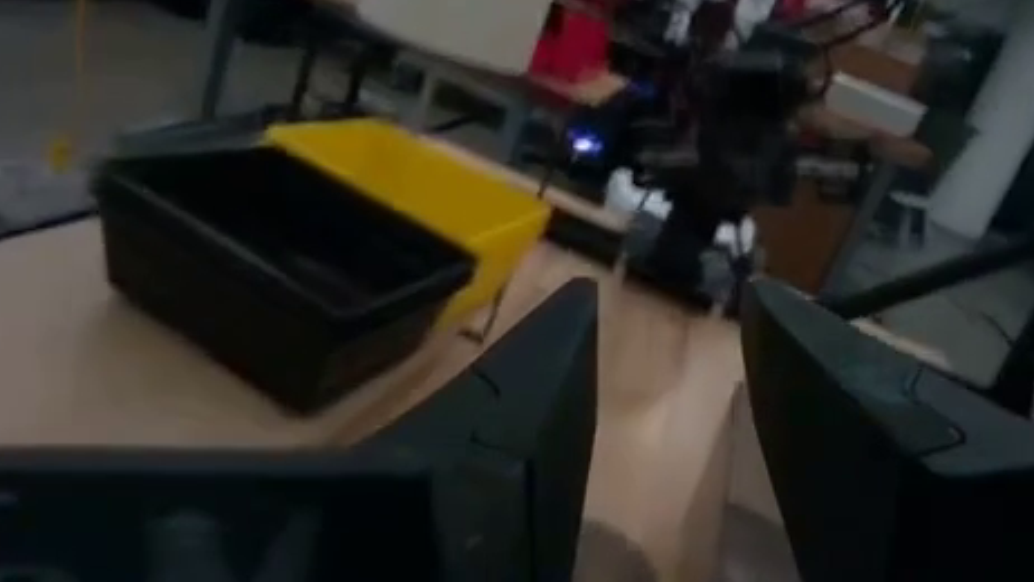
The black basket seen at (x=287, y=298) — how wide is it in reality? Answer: roughly 16.5 cm
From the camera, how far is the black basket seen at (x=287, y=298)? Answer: roughly 29.9 cm
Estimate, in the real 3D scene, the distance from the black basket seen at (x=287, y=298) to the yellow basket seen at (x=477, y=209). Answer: roughly 21.8 cm
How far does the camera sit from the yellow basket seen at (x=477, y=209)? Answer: roughly 51.2 cm
